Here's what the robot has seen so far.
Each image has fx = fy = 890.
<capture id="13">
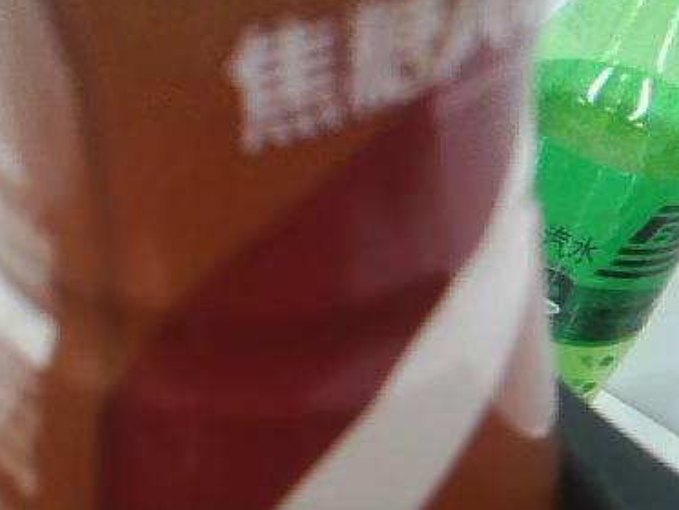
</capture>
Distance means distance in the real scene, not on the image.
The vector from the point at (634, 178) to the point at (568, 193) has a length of 15 mm.
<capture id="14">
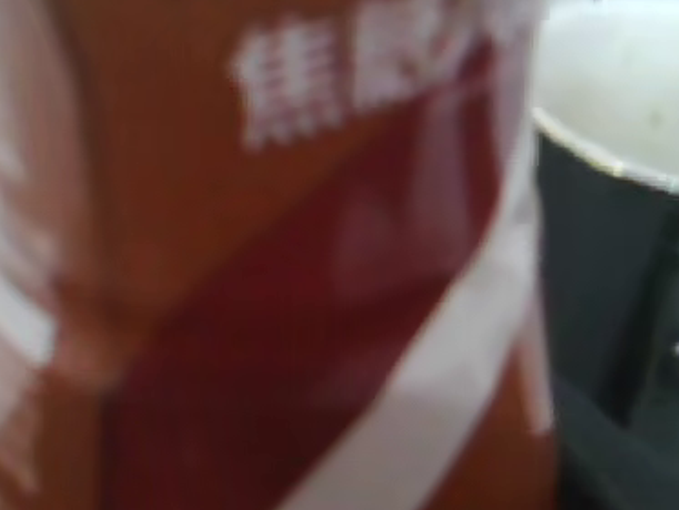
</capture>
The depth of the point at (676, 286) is 187 mm.
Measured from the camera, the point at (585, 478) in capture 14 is 86 mm away.
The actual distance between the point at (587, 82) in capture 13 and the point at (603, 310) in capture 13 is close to 57 mm.
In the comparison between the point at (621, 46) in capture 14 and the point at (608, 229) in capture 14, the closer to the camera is the point at (608, 229) in capture 14.
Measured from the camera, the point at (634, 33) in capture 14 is 231 mm away.
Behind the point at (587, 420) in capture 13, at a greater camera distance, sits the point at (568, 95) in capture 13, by 108 mm.
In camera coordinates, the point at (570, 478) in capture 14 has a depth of 88 mm.
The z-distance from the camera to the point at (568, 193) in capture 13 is 212 mm.
